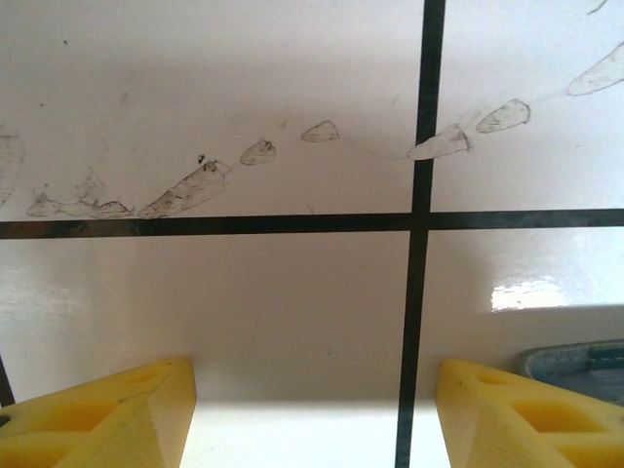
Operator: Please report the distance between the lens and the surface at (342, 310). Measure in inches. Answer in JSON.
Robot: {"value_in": 3.5}
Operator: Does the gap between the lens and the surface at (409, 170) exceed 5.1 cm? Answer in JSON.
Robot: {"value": true}
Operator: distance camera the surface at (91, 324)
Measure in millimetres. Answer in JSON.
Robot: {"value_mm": 89}
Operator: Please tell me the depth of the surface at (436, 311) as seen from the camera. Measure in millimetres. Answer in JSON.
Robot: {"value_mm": 88}
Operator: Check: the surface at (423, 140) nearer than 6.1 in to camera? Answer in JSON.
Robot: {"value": true}
